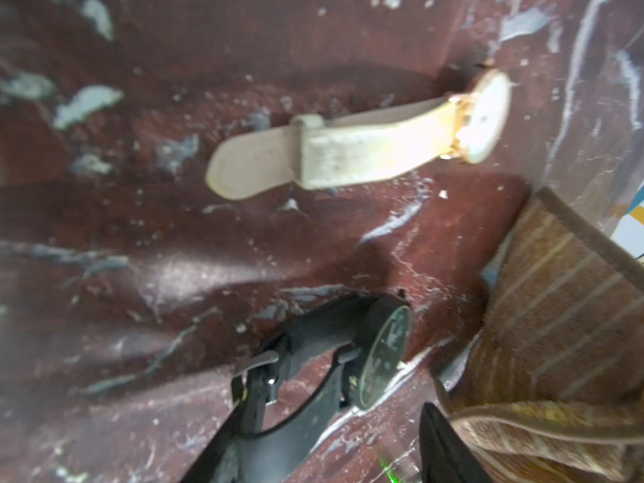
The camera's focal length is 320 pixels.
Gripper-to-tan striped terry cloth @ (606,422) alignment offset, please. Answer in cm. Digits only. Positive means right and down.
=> [+11, +3]
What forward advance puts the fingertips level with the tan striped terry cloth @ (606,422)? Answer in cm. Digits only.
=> 2
